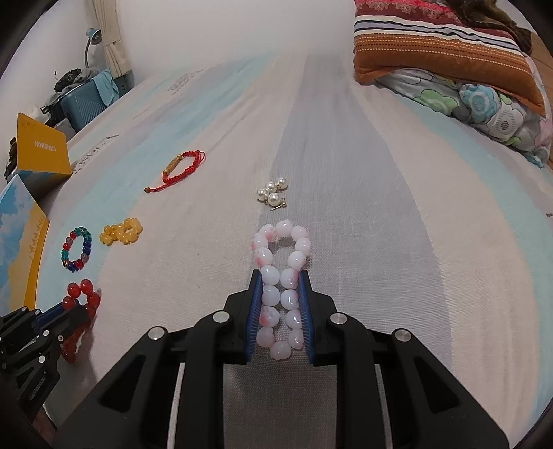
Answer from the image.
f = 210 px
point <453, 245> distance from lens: 14.7 cm
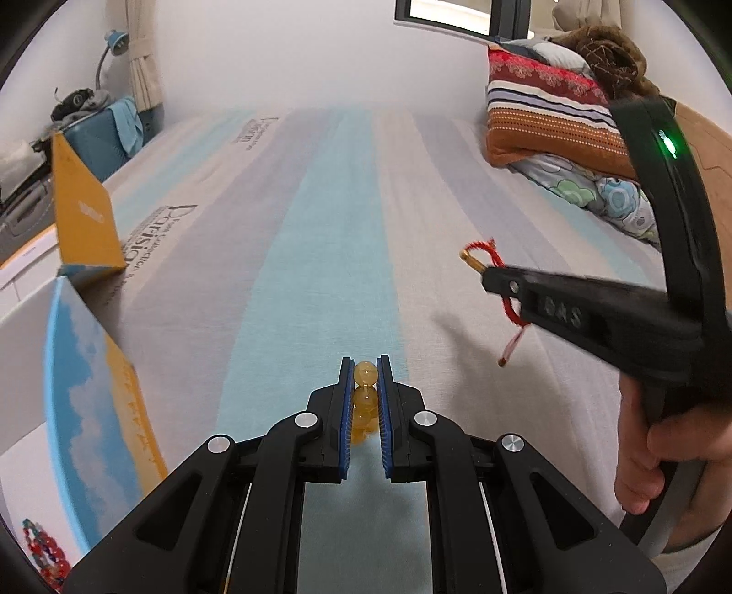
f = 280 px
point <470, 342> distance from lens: 24.5 cm
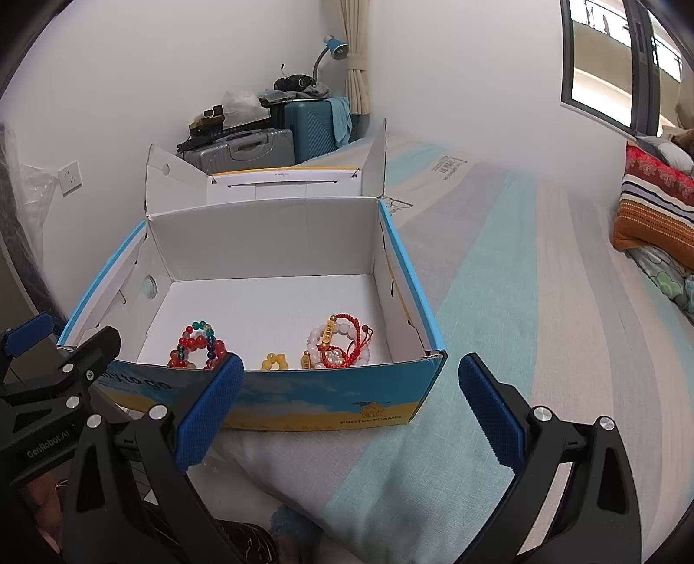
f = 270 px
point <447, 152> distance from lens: 107.7 cm
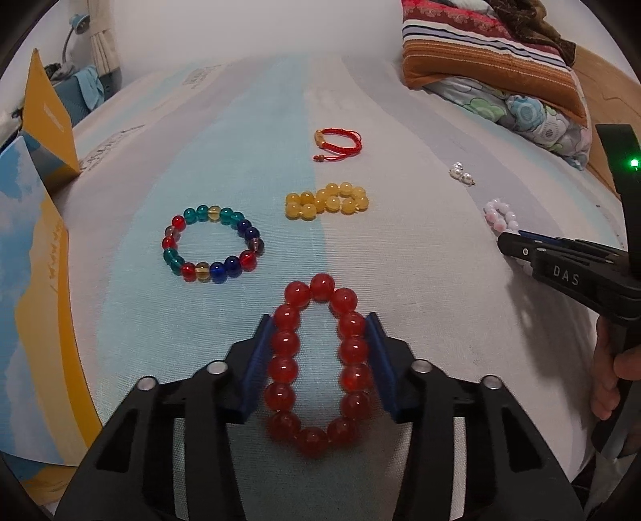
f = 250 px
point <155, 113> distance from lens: 39.7 cm
